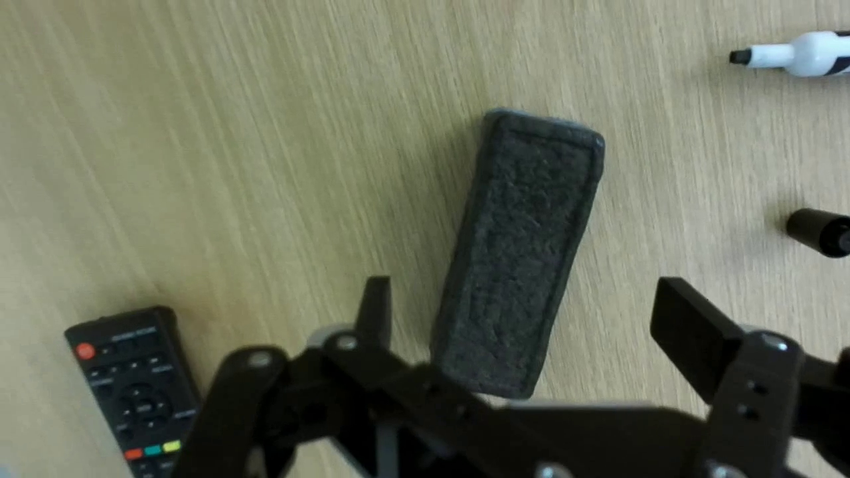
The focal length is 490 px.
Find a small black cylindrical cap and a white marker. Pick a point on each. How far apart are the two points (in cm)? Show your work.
Small black cylindrical cap: pixel (816, 232), depth ~ 20.8 cm
White marker: pixel (806, 54), depth ~ 19.3 cm
Difference in the image plane ~ 7.2 cm
Depth difference = 20.8 - 19.3 = 1.5 cm
Distance = sqrt(difference in the image plane**2 + depth difference**2) = sqrt(7.2**2 + 1.5**2) = 7.4 cm
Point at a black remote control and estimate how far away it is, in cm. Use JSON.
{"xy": [140, 404], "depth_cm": 25.1}
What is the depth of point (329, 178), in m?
0.238
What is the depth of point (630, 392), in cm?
25.6
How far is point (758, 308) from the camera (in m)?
0.238
